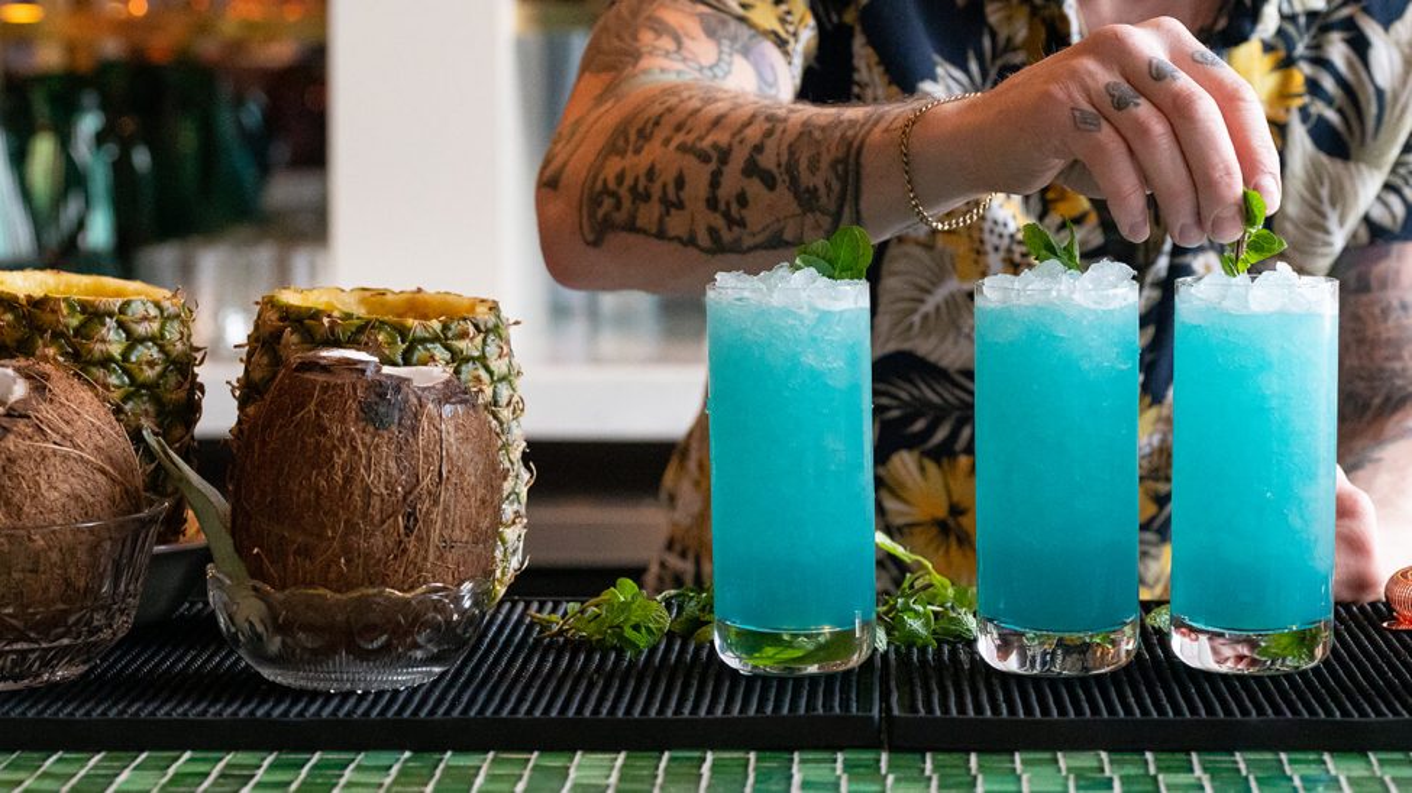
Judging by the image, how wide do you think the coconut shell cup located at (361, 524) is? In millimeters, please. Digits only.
100
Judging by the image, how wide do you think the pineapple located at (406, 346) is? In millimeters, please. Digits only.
119
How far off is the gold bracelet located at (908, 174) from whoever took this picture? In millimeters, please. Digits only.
1203
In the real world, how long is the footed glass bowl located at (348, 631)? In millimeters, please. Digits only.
97
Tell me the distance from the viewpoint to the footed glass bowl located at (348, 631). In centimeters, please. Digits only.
100.5
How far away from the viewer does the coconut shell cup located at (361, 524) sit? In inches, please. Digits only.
39.4
